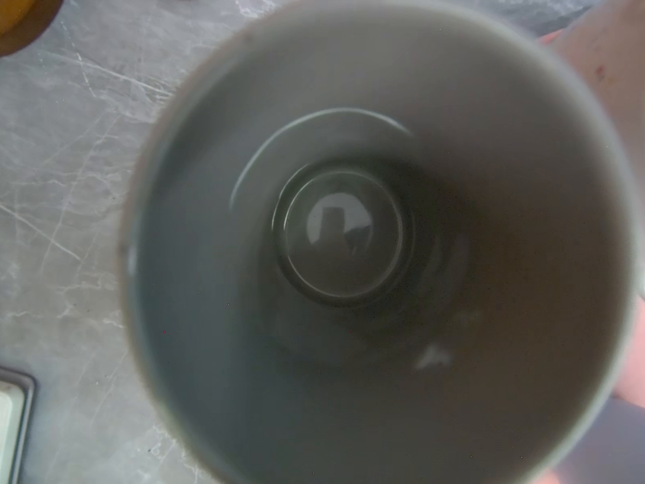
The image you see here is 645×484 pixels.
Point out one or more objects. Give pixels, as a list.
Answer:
- grey cup (372, 335)

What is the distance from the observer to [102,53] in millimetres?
153

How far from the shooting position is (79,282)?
16.5 cm

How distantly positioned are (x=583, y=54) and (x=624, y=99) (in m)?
0.023

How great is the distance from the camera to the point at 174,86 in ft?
0.503

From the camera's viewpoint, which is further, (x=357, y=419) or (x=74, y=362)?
(x=74, y=362)

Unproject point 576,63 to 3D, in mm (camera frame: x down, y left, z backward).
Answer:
(-49, -75, -76)

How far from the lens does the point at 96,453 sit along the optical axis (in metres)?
0.175

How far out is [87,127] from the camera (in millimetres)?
157

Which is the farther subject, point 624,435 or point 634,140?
point 624,435

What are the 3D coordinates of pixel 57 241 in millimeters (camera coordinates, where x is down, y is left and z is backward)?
(0, 154, -164)

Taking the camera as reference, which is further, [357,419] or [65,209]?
[65,209]

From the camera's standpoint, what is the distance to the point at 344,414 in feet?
0.249

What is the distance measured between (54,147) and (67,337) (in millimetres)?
105

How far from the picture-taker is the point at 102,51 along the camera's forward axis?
0.153 meters

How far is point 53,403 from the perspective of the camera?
17.3 centimetres

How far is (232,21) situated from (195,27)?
21 millimetres

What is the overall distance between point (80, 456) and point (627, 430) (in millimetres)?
307
